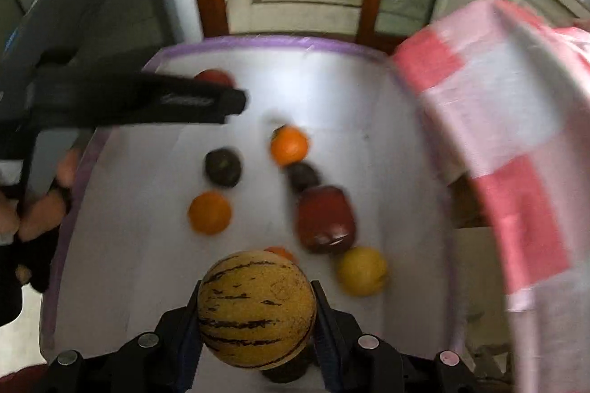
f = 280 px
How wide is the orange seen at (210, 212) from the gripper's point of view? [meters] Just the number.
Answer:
0.042
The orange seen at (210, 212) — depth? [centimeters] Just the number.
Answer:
24.6
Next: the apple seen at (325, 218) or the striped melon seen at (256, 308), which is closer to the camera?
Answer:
striped melon
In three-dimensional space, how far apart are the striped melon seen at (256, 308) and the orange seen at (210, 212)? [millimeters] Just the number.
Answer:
167
